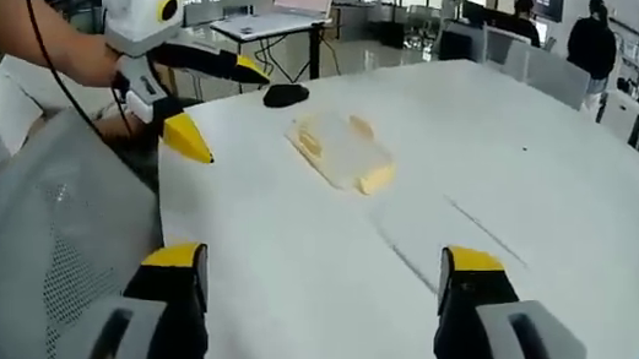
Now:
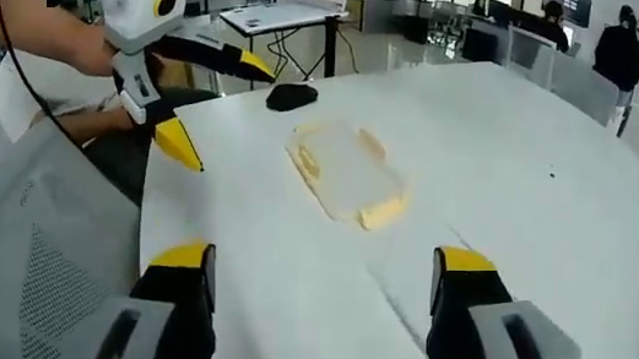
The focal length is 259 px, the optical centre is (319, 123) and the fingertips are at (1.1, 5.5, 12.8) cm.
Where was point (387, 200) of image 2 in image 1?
[378, 169]
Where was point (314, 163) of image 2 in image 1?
[316, 143]
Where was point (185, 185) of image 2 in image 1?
[199, 174]
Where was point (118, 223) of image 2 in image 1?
[137, 210]
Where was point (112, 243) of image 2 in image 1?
[133, 228]
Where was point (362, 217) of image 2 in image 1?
[361, 184]
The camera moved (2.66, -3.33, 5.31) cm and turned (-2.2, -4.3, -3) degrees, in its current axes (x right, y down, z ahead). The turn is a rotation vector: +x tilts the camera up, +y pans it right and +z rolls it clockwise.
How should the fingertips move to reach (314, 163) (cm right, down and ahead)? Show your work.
Match in image 1: (316, 143)
Lens distortion: small
Without the rotation = (316, 143) rotated by (2.2, 4.3, 3) degrees = (335, 133)
Parallax in y = 133 - 163 = -30 px
Pixels from centre = 133 - 123 = 10 px
Depth = (focal length * move down - pixels from centre * move ahead) / parallax = (259 * (-3.33) - 10 * 5.31) / (-30) = (-862.47 - 53.1) / (-30) = -915.57 / (-30) = 30.5 cm
Right of the camera = (x - centre x) * depth / focal length = (314 - 319) * 30.5 / 259 = -0.6 cm
Down from the camera = (y - centre y) * depth / focal length = (163 - 123) * 30.5 / 259 = 4.7 cm
From the fingertips = (right, down, depth) - fingertips = (-0.6, 4.7, 30.5) - (1.1, 5.5, 12.8) = (-1.7, -0.8, 17.7) cm
If I closed now, would that point be between the fingertips? no
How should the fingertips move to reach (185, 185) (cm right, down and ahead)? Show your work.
Match in image 1: (199, 174)
Lens distortion: too large to triangulate
Depth by eye ~ 29.8 cm
Right of the camera ~ -17.4 cm
Down from the camera ~ 8.1 cm
From the fingertips = (right, down, depth) - fingertips = (-17.4, 8.1, 29.8) - (1.1, 5.5, 12.8) = (-18.5, 2.6, 17.0) cm
If I closed now, would that point be between the fingertips? no
